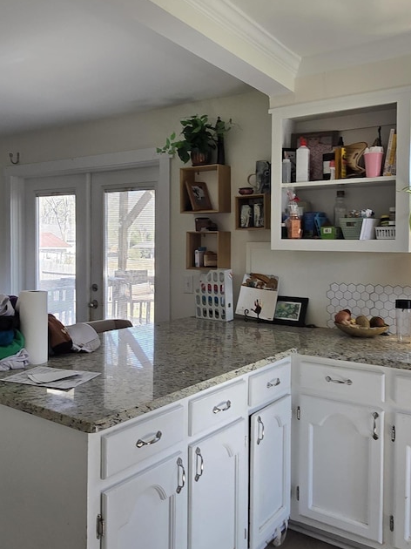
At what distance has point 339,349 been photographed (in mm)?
2371

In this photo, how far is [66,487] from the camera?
54.7 inches

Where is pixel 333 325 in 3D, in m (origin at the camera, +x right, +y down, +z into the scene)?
(0.72, 0.29, 2.93)

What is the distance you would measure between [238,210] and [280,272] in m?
0.46

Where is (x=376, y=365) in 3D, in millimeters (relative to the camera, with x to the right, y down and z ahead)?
(719, 381, 2196)

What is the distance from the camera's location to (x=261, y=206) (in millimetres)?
3040

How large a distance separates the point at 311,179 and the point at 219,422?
1501 millimetres

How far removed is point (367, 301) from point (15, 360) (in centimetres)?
186

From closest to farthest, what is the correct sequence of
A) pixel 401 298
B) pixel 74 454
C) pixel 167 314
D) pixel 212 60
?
1. pixel 74 454
2. pixel 212 60
3. pixel 401 298
4. pixel 167 314

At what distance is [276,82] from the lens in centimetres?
261

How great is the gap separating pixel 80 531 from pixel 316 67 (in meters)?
2.39

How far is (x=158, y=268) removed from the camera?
3.66 m

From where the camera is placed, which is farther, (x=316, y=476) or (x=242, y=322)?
(x=242, y=322)

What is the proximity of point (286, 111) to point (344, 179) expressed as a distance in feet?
1.71

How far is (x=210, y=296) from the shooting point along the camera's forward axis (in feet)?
10.2

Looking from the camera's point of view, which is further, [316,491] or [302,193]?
[302,193]

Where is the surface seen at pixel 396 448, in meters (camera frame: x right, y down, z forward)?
(0.79, 0.72, 2.18)

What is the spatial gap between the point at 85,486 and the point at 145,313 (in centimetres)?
251

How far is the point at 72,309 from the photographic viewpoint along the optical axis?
4303 millimetres

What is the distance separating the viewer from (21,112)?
3726 millimetres

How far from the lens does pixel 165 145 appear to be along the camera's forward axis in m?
3.53

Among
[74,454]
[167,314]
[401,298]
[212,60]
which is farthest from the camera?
[167,314]

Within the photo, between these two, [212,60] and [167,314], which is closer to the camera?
[212,60]
